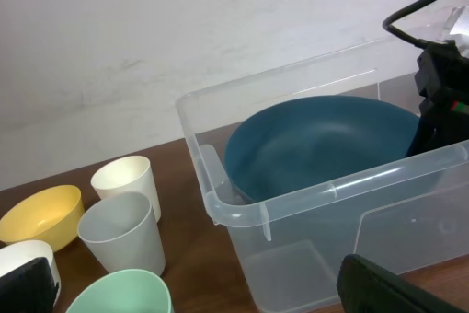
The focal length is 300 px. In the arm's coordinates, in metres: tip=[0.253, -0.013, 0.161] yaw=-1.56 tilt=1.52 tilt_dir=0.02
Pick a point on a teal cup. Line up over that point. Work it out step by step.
Teal cup: pixel (123, 304)
Where the gripper would land: below the picture
Offset right in the picture ≈ -0.088 m
Offset up in the picture ≈ 0.084 m
Picture right, in the arm's axes = (cos(yaw), sin(yaw)) = (cos(-1.56), sin(-1.56)) = (0.011, -1.000)
Picture up, in the arm's axes = (-sin(yaw), cos(yaw)) = (1.000, 0.011)
Move = offset right × picture right + offset up × picture up = -0.088 × (0.011, -1.000) + 0.084 × (1.000, 0.011) = (0.083, 0.089) m
Goal = tip + move = (0.253, -0.013) + (0.083, 0.089) = (0.336, 0.076) m
Distance to move = √(0.083² + 0.089²) = 0.122 m
Lined up before moving (within 0.02 m)? 0.122 ≥ 0.02, so no
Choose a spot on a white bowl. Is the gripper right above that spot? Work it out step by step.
White bowl: pixel (16, 254)
Where the gripper would land: below the picture
Offset right in the picture ≈ -0.260 m
Offset up in the picture ≈ 0.192 m
Picture right, in the arm's axes = (cos(yaw), sin(yaw)) = (cos(-1.56), sin(-1.56)) = (0.011, -1.000)
Picture up, in the arm's axes = (-sin(yaw), cos(yaw)) = (1.000, 0.011)
Move = offset right × picture right + offset up × picture up = -0.260 × (0.011, -1.000) + 0.192 × (1.000, 0.011) = (0.189, 0.262) m
Goal = tip + move = (0.253, -0.013) + (0.189, 0.262) = (0.442, 0.249) m
Distance to move = √(0.189² + 0.262²) = 0.323 m
Lined up (within 0.02 m)? 0.323 ≥ 0.02, so no
